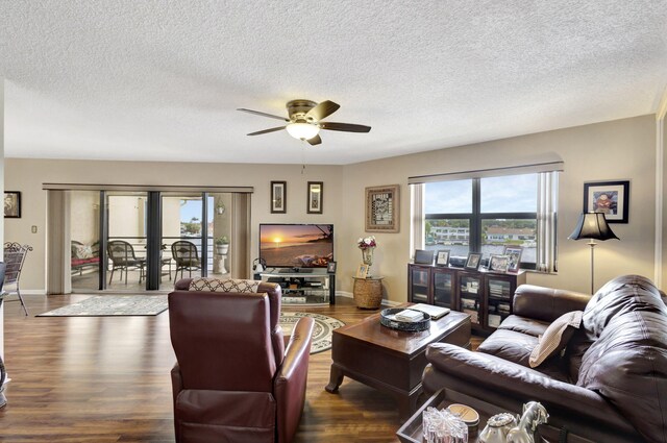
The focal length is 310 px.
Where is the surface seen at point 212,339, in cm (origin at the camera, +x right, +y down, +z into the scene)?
(-61, 59, 156)

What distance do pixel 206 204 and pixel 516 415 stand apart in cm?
544

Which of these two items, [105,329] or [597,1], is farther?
[105,329]

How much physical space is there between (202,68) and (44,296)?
5478 millimetres

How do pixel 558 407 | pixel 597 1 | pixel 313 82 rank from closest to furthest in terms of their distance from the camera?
pixel 558 407 < pixel 597 1 < pixel 313 82

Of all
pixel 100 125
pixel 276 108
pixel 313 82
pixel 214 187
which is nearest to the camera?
pixel 313 82

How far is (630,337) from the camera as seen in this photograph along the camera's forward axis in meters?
1.31

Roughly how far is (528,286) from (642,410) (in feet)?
7.07

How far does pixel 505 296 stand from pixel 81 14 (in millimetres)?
4141

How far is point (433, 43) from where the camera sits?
1.80 m

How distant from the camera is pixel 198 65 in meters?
2.07

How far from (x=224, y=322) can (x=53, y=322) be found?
389 cm

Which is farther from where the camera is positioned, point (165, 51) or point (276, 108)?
point (276, 108)

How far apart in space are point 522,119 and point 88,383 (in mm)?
4561

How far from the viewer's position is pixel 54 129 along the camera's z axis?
3551 mm

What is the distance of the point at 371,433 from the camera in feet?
6.42

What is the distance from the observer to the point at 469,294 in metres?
3.71

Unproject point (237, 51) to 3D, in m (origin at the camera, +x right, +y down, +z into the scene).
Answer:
(-0.59, -1.04, 1.90)

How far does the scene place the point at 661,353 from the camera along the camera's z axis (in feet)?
3.64

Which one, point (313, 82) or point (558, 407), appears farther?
point (313, 82)

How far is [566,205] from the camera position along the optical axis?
3.40 m

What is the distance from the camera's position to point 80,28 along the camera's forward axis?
1.70m

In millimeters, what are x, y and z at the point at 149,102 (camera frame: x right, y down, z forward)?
(-1622, -1047, 2727)
